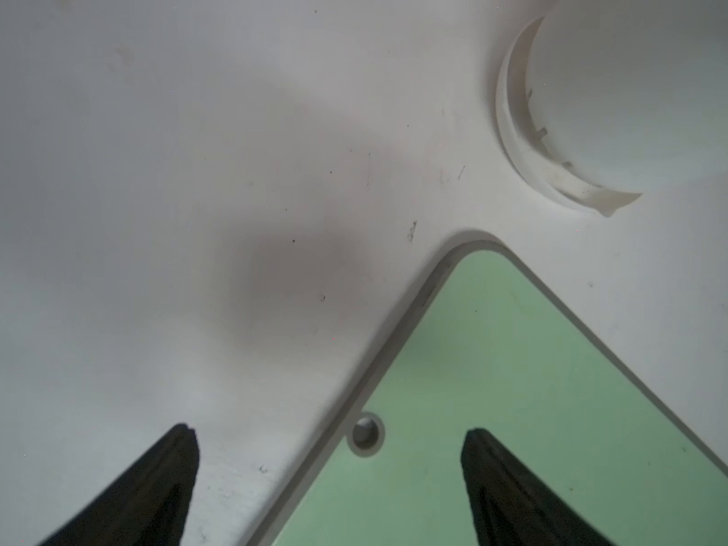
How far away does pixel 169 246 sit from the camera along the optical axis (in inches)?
5.29

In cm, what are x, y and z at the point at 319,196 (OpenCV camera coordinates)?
(-2.4, -3.7, 15.9)

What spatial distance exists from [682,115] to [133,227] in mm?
231

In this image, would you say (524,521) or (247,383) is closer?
(524,521)

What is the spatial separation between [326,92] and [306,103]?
0.014m

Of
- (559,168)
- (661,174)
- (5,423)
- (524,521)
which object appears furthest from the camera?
(559,168)

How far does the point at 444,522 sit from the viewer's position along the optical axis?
15.9cm

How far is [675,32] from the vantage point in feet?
0.381

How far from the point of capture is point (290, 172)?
0.156 m

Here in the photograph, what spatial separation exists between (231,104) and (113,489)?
0.154 metres

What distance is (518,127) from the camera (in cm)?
18.2

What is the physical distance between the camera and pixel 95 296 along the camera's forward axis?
0.404 ft

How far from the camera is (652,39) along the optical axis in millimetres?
122

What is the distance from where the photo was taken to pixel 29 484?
0.109 metres

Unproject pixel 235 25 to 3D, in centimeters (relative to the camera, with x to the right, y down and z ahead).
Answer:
(-6.9, -12.3, 15.5)

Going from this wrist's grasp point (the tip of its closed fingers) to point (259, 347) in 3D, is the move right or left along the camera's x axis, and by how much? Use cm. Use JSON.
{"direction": "left", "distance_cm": 4.1}

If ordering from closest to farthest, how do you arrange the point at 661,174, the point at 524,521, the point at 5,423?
the point at 524,521 < the point at 5,423 < the point at 661,174

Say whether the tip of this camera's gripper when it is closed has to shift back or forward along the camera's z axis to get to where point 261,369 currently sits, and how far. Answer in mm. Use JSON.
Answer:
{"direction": "forward", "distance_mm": 45}

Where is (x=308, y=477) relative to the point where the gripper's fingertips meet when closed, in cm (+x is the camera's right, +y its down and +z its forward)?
(-1.8, 4.0, 4.6)

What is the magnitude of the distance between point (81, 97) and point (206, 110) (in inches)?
2.17

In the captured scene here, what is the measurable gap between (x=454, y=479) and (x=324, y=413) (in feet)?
0.250

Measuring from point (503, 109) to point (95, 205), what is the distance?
21.8 centimetres

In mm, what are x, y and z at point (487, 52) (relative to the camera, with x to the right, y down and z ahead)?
(78, -132, 202)

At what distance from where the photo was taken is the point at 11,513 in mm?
107

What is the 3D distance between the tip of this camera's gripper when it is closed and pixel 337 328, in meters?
0.063

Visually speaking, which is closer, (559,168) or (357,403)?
(357,403)

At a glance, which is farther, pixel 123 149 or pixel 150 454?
pixel 123 149
